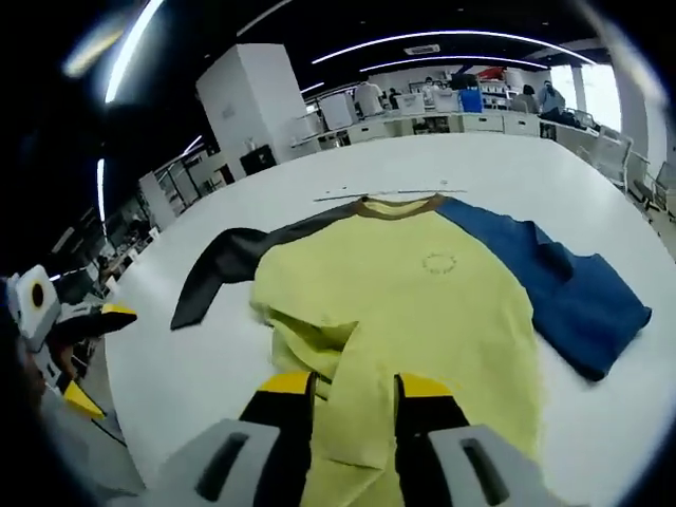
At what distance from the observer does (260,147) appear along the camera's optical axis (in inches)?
87.29

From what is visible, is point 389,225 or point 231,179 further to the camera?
point 231,179

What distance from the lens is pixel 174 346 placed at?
0.742 ft

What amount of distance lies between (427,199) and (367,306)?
20.3cm

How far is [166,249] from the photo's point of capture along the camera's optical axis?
2.193 feet

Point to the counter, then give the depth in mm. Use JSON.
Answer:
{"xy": [190, 391], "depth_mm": 166}

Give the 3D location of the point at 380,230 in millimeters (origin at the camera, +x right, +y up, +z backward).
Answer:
(38, 49, -275)

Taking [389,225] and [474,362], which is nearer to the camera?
[474,362]

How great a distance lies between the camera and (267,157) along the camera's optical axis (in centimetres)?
229.8

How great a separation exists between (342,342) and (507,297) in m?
0.134

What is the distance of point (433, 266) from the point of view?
20.3 cm

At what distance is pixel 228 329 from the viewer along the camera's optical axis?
22.5 cm

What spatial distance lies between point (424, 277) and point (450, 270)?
0.086ft

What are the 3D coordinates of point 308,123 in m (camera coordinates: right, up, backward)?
(-0.457, 1.623, -2.035)

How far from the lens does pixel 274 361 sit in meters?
0.172

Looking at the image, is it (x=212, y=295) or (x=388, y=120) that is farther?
(x=388, y=120)

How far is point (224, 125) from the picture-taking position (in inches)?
86.86

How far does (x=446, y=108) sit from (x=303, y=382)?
237.5 cm
